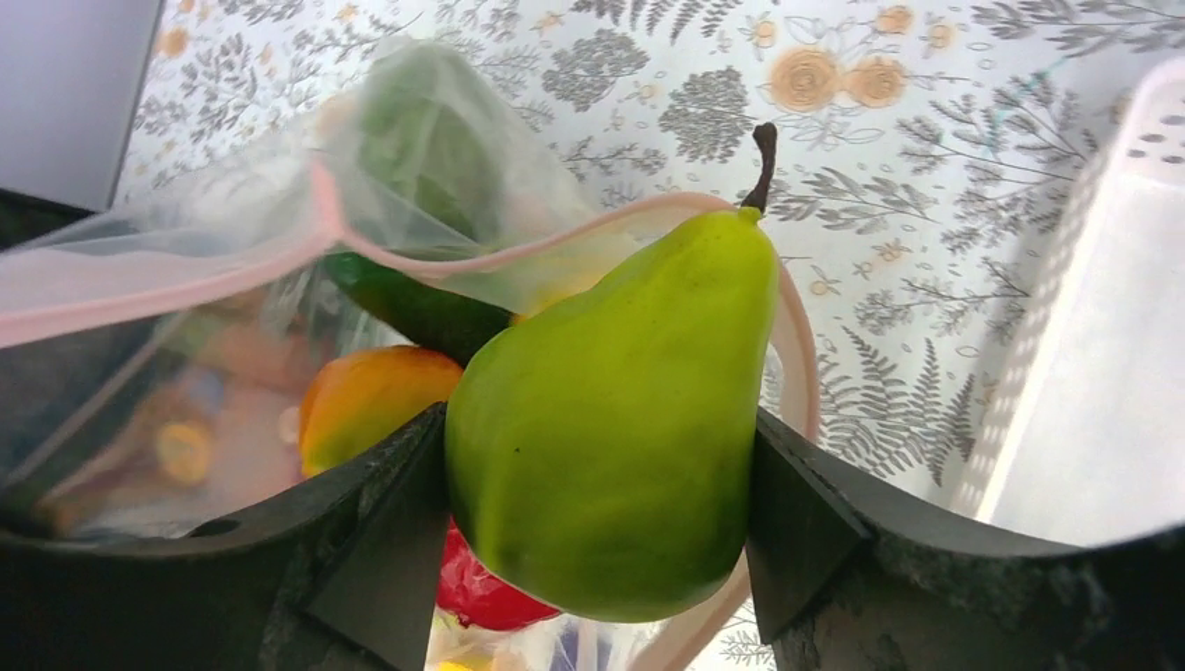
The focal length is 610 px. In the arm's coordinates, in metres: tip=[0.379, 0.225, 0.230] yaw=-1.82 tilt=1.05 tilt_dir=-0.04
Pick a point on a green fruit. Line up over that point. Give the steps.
Green fruit: at (602, 420)
Where the gripper would land: (595, 416)
Error right in the image ≈ 0.016 m
Error up in the image ≈ -0.001 m
Image right, in the arm's axes = (cos(yaw), sin(yaw)) = (cos(-1.82), sin(-1.82)) = (-0.247, -0.969)
Image up, in the arm's axes = (-sin(yaw), cos(yaw)) = (0.969, -0.247)
Move = error right × image right + error up × image up = 0.016 × (-0.247, -0.969) + (-0.001) × (0.969, -0.247) = (-0.005, -0.015) m
Goal = tip + move = (0.379, 0.225) + (-0.005, -0.015) = (0.374, 0.210) m
Length of the move = √((-0.005)² + (-0.015)²) = 0.016 m
Lined up before the move (within 0.02 m)? 0.016 < 0.02, so yes
